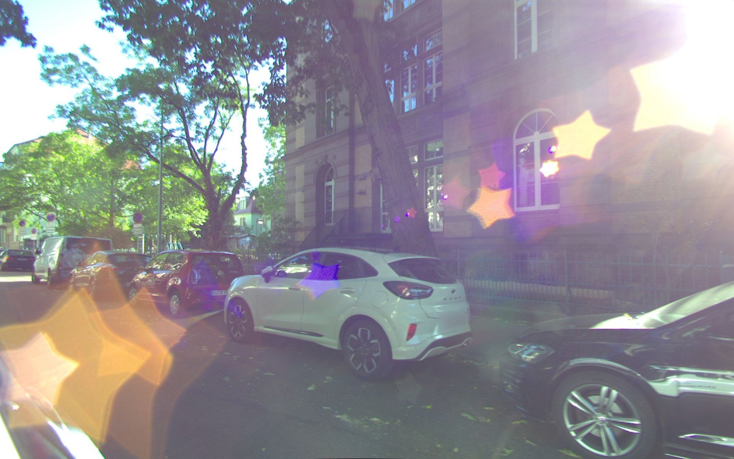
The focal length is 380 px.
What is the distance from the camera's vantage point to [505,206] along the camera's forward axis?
464 inches

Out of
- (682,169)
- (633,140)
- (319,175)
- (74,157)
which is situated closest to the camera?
(682,169)

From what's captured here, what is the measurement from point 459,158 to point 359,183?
5475 mm

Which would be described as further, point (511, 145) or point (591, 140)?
point (511, 145)

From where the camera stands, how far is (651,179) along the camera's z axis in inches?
359

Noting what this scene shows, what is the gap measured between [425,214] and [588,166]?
4.53 m

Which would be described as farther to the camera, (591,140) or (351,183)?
(351,183)

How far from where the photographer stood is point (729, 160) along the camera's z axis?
26.4 feet

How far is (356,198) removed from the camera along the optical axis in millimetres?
17764

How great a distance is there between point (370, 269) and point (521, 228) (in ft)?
27.2

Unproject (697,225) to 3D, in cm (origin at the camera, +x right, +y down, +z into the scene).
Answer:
(670, -6, 760)

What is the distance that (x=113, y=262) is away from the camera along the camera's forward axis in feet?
36.6

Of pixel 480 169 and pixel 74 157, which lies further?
pixel 74 157

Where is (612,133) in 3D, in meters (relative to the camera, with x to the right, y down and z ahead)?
(6.41, -2.35, 9.73)

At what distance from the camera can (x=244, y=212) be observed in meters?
69.0

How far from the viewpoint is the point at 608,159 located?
9.63 m

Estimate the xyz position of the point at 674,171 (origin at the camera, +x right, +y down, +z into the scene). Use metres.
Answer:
(7.21, -1.26, 8.79)

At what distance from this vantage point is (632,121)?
9.45 metres

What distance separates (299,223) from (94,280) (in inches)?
443

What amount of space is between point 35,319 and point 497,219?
11871mm

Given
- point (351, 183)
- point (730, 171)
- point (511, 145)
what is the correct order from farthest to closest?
1. point (351, 183)
2. point (511, 145)
3. point (730, 171)

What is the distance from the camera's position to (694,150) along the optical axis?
852cm

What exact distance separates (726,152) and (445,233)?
7525mm
